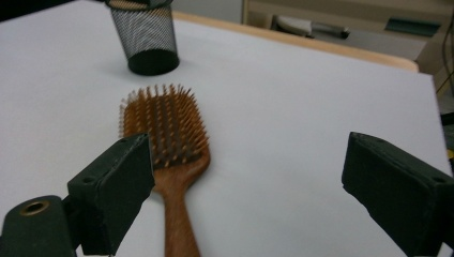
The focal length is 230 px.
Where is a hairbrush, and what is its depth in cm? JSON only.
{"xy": [165, 139], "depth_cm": 22.4}
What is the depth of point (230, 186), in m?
0.214
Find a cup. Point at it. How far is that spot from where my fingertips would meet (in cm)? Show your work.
Where the fingertips would meet: pixel (244, 141), depth ≈ 11.2 cm
Cup: pixel (147, 36), depth ≈ 31.5 cm
Forward = object depth − fingertip depth = 31.5 − 11.2 = 20.3 cm
Right of the fingertips ≈ -11.6 cm
Down from the fingertips ≈ -13.1 cm
Distance = √(forward² + right² + down²) = √(20.3² + (-11.6)² + (-13.1)²) = 26.8 cm
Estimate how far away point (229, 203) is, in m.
0.202
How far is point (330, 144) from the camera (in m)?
0.254
